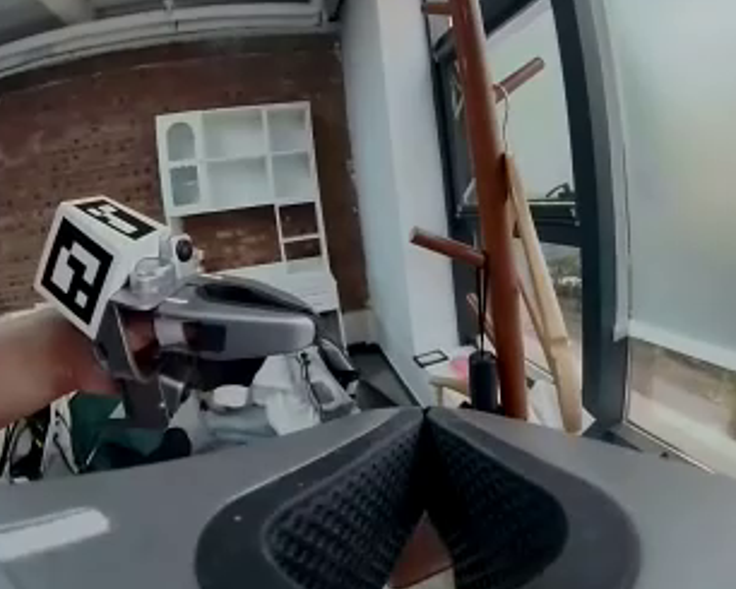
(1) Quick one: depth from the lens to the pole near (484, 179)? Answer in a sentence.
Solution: Measured from the camera, the pole near (484, 179) is 34.5 centimetres away.
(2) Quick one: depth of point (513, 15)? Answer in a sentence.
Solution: Measured from the camera, point (513, 15) is 102.7 centimetres away.
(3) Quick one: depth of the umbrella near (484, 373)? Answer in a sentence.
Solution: Measured from the camera, the umbrella near (484, 373) is 40.5 centimetres away.
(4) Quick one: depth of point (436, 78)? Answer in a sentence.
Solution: Measured from the camera, point (436, 78) is 154.8 centimetres away.
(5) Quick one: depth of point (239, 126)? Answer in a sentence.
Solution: Measured from the camera, point (239, 126) is 225.0 centimetres away.
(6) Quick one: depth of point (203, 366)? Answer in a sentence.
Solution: Measured from the camera, point (203, 366) is 27.0 centimetres away.
